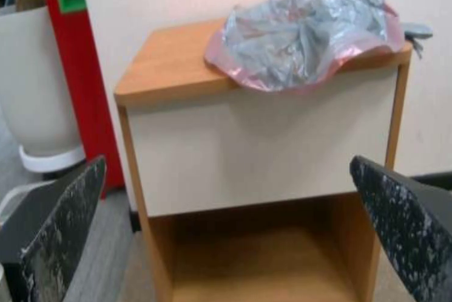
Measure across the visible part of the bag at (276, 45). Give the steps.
Real size ≈ 25.7 cm
Endpoints: (214, 65), (392, 9)
Apparent size = √((392 - 214)² + (65 - 9)²) = 187 px
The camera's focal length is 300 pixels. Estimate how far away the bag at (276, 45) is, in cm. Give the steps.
Distance = focal length · real size / apparent size = 300 · 25.7 / 187 = 41.2 cm
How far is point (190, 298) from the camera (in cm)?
61.6
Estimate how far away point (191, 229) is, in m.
0.760
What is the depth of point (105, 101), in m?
0.916
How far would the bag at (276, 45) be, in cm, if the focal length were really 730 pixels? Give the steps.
Distance = focal length · real size / apparent size = 730 · 25.7 / 187 = 100.3 cm
